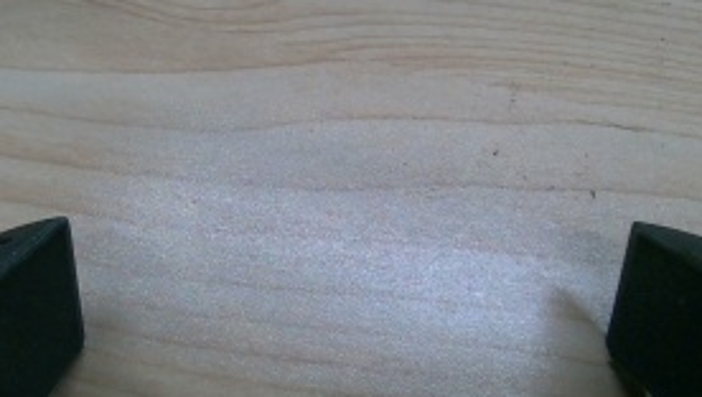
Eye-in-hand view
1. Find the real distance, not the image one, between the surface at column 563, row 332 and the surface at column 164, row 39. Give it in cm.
Roughly 13.7 centimeters in a straight line.
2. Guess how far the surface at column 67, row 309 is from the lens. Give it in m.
I'd say 0.088 meters.
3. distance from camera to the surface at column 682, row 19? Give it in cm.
It's 18.0 centimeters away.
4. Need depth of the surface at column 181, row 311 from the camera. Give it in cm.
I'd estimate 12.8 centimeters.
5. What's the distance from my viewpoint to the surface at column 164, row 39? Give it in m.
Maybe 0.166 meters.
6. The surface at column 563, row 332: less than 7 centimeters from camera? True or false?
false
